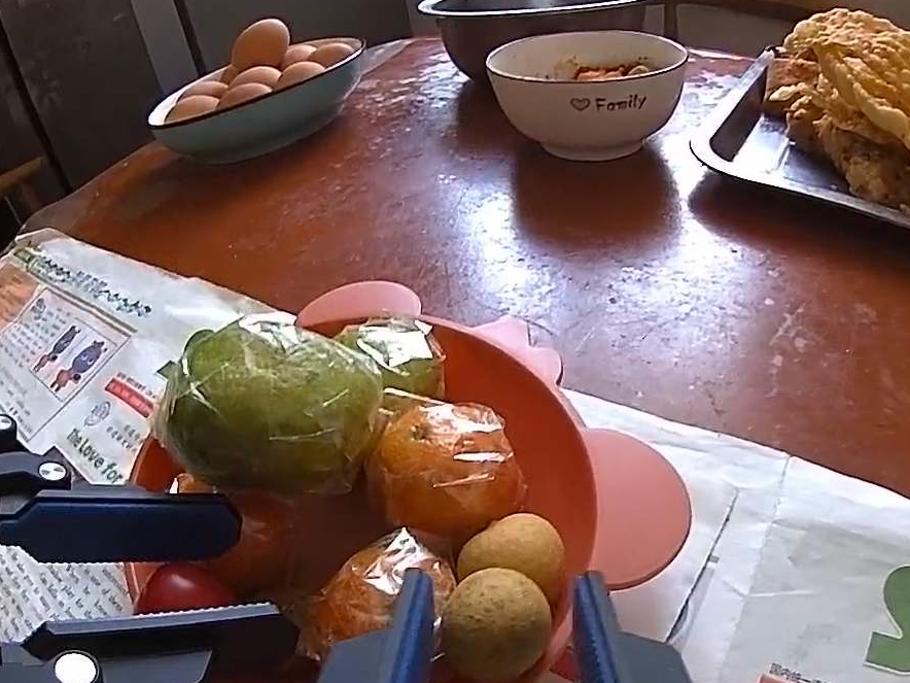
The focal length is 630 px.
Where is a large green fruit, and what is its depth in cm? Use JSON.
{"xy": [265, 404], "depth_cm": 13.6}
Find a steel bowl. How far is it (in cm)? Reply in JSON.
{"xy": [477, 19], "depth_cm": 35.8}
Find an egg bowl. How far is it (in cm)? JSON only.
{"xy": [248, 130], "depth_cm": 38.2}
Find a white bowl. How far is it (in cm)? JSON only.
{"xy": [580, 121], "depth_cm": 29.4}
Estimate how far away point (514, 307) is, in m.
0.253
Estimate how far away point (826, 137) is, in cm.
28.9
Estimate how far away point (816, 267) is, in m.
0.249
